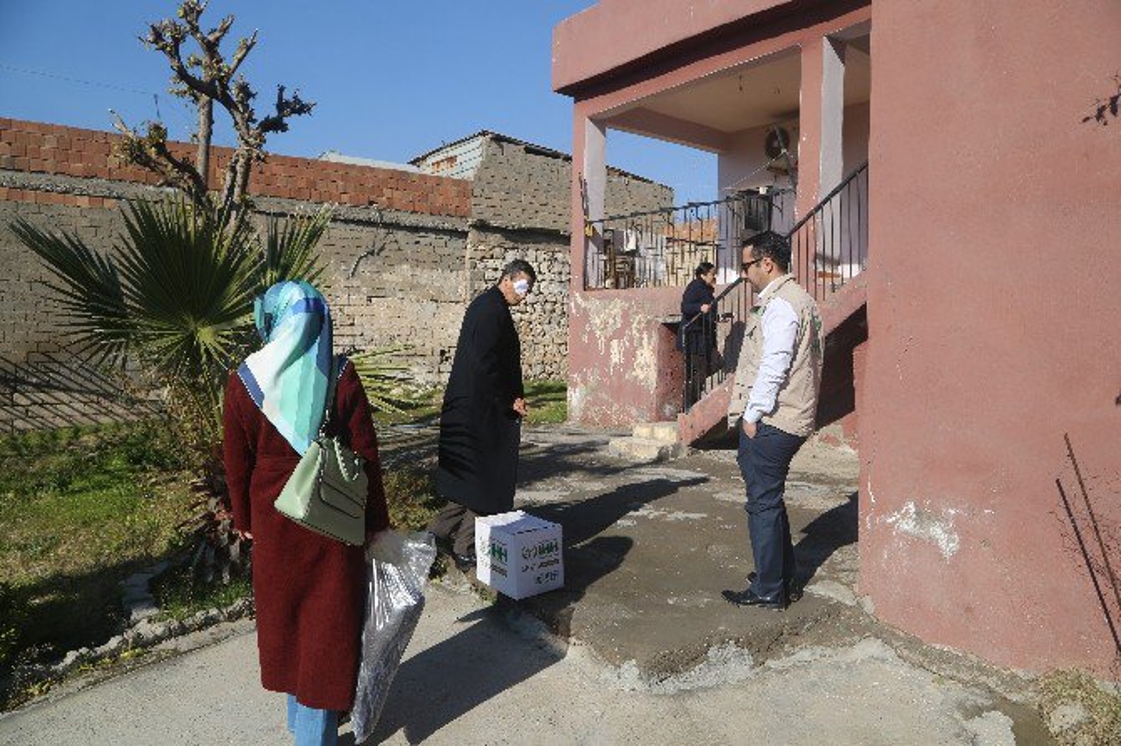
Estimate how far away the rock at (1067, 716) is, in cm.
276.0
